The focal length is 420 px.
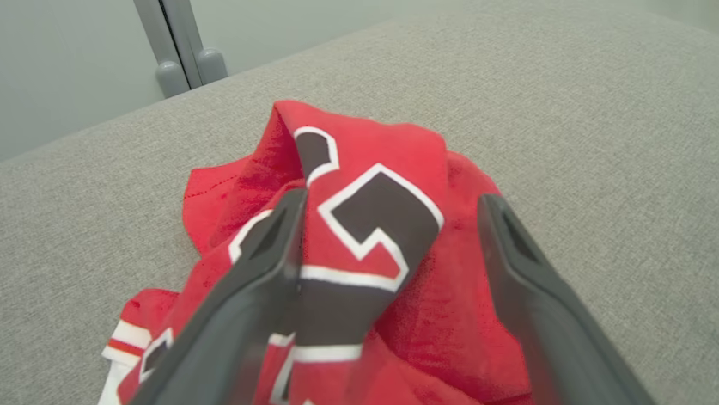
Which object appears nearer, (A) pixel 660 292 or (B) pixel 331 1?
(A) pixel 660 292

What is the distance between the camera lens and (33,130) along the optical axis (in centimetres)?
59.4

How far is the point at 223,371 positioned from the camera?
0.215 ft

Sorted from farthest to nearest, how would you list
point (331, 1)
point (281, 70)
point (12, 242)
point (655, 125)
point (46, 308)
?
point (331, 1)
point (281, 70)
point (655, 125)
point (12, 242)
point (46, 308)

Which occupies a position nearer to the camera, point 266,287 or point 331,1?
point 266,287

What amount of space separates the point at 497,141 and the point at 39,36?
595 mm

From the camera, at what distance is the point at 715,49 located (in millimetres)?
410

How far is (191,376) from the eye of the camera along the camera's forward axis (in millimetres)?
63

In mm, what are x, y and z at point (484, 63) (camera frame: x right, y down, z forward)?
(113, -126, 372)

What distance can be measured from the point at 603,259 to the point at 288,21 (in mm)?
686

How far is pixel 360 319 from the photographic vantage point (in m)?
0.099

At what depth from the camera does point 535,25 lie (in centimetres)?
44.1

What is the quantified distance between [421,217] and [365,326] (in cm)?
3.1

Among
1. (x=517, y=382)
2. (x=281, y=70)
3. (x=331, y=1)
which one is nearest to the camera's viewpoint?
(x=517, y=382)

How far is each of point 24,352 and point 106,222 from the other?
0.253 feet

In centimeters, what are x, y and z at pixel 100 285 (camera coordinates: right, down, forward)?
(-12.7, 4.1, 21.2)

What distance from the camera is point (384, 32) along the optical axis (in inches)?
17.13

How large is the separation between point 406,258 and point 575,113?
27.3 centimetres

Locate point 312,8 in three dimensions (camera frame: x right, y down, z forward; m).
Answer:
(-0.087, -0.357, 0.760)

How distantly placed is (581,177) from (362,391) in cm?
22.5

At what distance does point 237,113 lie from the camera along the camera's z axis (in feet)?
1.055

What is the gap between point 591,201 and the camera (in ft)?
0.818
